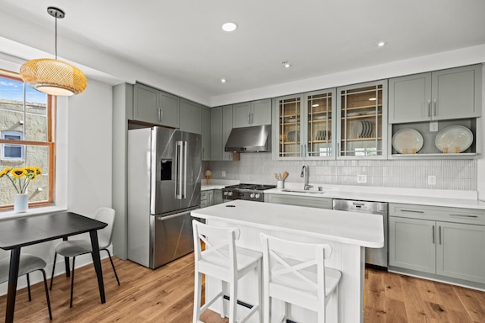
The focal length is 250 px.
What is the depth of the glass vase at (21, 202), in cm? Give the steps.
Edge pixels: (21, 193), (21, 212)
True size ≈ 20.8 cm
Apparent size = 212 - 193 = 19 px
Distance = focal length × true size / apparent size = 250 × 20.8 / 19 = 273.7 cm
